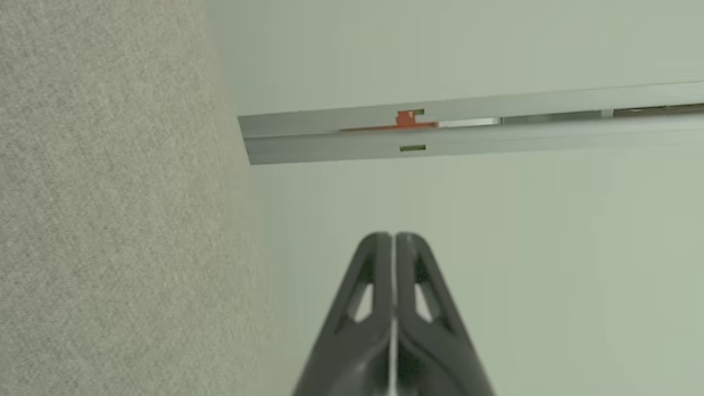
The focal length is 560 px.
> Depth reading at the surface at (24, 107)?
Roughly 203 millimeters.
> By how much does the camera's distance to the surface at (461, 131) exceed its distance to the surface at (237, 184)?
Just about 340 millimeters.
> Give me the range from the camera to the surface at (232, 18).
Looks like 699 millimeters.
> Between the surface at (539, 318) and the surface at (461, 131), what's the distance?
My estimate is 349 millimeters.
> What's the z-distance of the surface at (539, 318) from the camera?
That's 870 millimeters.
